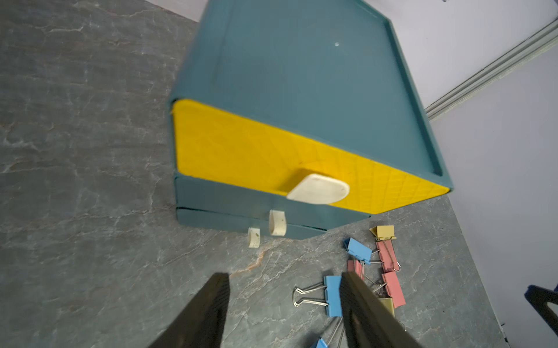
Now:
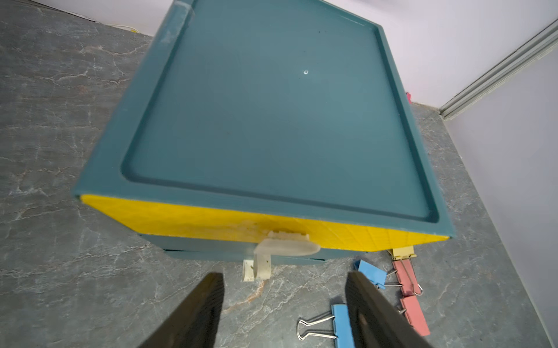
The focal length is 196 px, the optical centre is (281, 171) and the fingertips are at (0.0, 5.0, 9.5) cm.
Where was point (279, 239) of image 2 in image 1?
[321, 178]
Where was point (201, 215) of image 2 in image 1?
[262, 144]
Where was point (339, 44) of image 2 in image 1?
[359, 29]
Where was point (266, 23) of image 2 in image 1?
out of view
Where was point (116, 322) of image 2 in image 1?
[117, 283]
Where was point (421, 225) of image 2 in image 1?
[431, 175]
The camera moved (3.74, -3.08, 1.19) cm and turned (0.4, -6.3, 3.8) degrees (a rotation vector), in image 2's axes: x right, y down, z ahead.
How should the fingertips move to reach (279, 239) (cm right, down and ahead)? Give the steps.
Same point in image 1: (321, 178)
Lens distortion: small
Without the rotation = (321, 178) rotated by (-0.4, 6.3, -3.8) degrees = (344, 176)
Disparity in x = 344 − 279 = 65 px
Pixels from centre = 344 − 281 = 63 px
Depth = (focal length × move right − pixels from centre × move ahead) ÷ disparity = (196 × 3.74 − 63 × 1.19) ÷ 65 = (733.04 − 74.97) ÷ 65 = 658.07 ÷ 65 = 10.1 cm
Right of the camera ≈ -0.1 cm
Down from the camera ≈ 3.3 cm
Offset = (right, down, depth) − fingertips = (-0.1, 3.3, 10.1) − (0.0, 5.0, 9.5) = (-0.1, -1.7, 0.6) cm
Between the fingers? maybe
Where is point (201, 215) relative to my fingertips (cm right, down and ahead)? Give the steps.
Same point in image 1: (262, 144)
Lens distortion: small
Without the rotation = (262, 144) rotated by (-0.4, 6.3, -3.8) degrees = (282, 146)
Disparity in x = 282 − 201 = 81 px
Pixels from centre = 282 − 281 = 1 px
Depth = (focal length × move right − pixels from centre × move ahead) ÷ disparity = (196 × 3.74 − 1 × 1.19) ÷ 81 = (733.04 − 1.19) ÷ 81 = 731.85 ÷ 81 = 9.0 cm
Right of the camera = (x − centre x) × depth ÷ focal length = (201 − 281) × 9.0 ÷ 196 = -3.7 cm
Down from the camera = (y − centre y) × depth ÷ focal length = (215 − 171) × 9.0 ÷ 196 = 2.0 cm
Offset = (right, down, depth) − fingertips = (-3.7, 2.0, 9.0) − (0.0, 5.0, 9.5) = (-3.7, -3.0, -0.5) cm
Between the fingers? no
